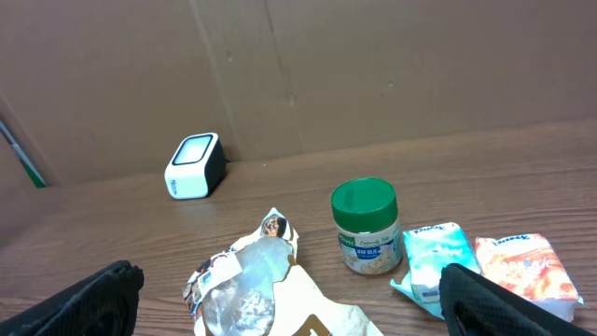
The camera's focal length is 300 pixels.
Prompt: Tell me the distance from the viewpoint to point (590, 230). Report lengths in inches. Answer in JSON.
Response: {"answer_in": 12.1}

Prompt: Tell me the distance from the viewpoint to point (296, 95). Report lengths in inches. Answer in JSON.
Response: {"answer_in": 23.9}

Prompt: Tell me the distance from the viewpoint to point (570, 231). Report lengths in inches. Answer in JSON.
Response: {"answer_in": 12.2}

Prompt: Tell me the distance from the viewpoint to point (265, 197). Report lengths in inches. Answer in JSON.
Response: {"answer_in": 20.6}

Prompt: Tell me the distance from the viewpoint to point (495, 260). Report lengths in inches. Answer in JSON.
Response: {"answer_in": 9.4}

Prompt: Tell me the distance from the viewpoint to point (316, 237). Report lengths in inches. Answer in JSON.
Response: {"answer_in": 15.6}

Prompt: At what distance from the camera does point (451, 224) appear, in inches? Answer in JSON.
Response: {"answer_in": 11.4}

